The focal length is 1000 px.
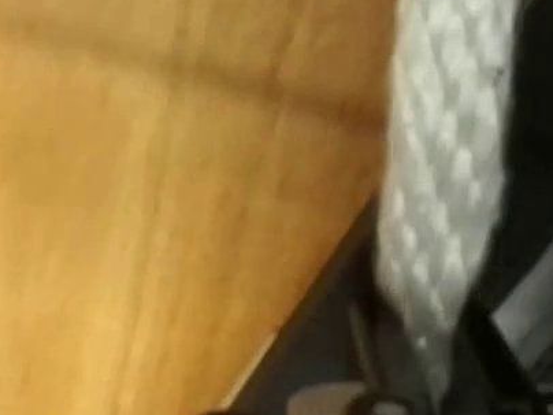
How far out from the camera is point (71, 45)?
0.22m

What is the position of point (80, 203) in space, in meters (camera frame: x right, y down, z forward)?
(-0.048, -0.001, 0.242)

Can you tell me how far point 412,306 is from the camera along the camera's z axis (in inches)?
6.18

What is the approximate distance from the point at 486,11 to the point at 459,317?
0.158 feet

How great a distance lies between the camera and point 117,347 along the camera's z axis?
0.862ft

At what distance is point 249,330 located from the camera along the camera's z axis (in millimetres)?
255

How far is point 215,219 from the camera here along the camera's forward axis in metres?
0.24

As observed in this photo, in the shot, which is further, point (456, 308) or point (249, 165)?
point (249, 165)

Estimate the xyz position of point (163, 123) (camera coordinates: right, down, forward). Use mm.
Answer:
(-26, -19, 230)

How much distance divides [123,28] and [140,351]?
0.09 metres

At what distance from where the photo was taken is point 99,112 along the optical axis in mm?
230

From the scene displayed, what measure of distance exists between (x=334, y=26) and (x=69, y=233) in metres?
0.08

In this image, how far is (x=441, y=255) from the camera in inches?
6.01

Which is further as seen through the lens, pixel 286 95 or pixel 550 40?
pixel 286 95

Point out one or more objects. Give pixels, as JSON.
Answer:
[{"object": "rope", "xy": [459, 15]}]

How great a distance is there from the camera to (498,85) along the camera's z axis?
144 mm

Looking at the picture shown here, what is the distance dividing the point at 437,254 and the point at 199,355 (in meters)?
0.12
